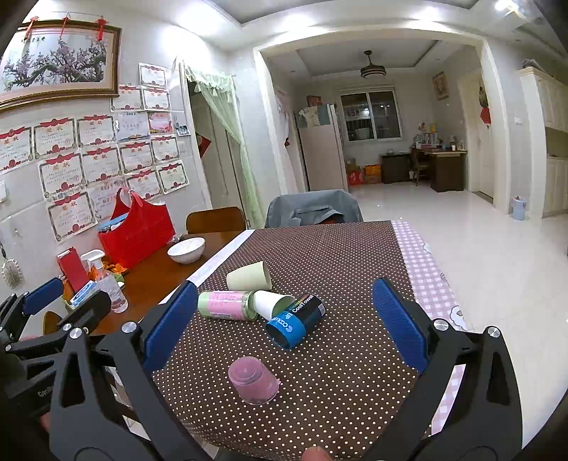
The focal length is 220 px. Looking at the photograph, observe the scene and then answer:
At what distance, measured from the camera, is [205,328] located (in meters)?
0.438

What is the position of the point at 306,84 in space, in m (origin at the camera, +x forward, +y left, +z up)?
(4.381, -0.513, 3.099)

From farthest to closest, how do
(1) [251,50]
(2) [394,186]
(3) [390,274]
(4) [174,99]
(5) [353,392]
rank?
(2) [394,186] > (1) [251,50] > (4) [174,99] > (3) [390,274] > (5) [353,392]

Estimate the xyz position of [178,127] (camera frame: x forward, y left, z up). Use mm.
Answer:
(1463, 826, 710)

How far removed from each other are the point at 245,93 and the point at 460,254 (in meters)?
2.871

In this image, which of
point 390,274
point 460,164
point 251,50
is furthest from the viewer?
point 460,164

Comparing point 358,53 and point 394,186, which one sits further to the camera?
point 394,186

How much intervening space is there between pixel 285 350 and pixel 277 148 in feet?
7.809

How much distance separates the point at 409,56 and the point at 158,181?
453.8 centimetres

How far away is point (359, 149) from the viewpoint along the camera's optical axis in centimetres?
471.3

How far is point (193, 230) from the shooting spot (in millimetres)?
1293

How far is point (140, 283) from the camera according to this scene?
679mm

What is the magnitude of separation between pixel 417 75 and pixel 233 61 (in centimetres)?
414.9

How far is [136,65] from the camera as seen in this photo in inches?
38.07

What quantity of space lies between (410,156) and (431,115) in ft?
4.089

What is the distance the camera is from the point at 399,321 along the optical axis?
0.082 m

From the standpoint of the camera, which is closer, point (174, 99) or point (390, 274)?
point (390, 274)

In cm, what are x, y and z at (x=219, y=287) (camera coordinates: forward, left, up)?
(59.9, 19.0, -20.1)

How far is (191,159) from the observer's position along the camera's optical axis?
1.615 m

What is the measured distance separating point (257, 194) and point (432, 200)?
2.654 meters

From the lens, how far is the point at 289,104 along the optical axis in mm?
3488

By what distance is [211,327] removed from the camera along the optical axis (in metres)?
0.438

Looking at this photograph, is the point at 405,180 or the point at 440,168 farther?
the point at 405,180
